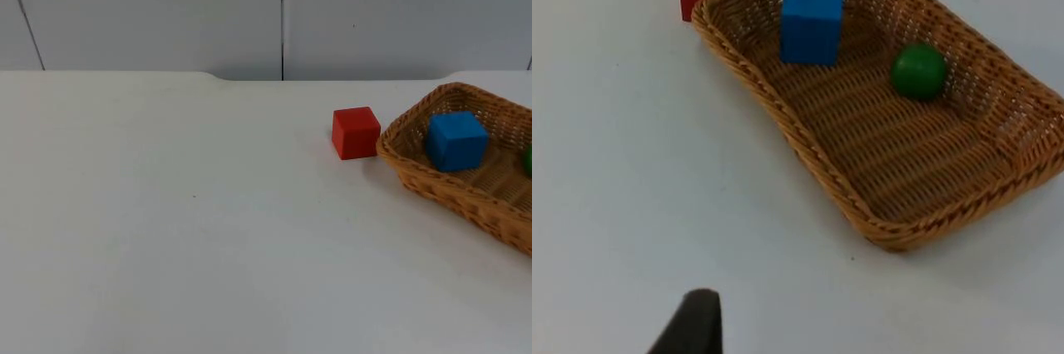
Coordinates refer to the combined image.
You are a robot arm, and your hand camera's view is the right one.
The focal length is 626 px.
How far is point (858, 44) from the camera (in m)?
0.57
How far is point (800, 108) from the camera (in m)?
0.52
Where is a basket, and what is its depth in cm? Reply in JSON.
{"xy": [771, 109], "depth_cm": 45.4}
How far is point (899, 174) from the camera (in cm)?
47.6
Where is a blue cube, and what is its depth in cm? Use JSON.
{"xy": [811, 21], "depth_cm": 51.3}
